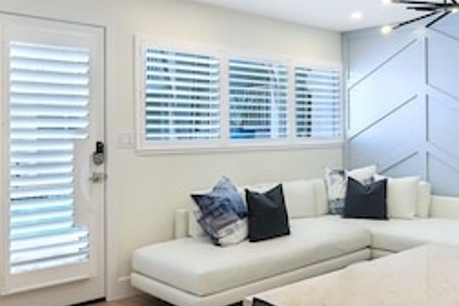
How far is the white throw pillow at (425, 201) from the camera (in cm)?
500.4
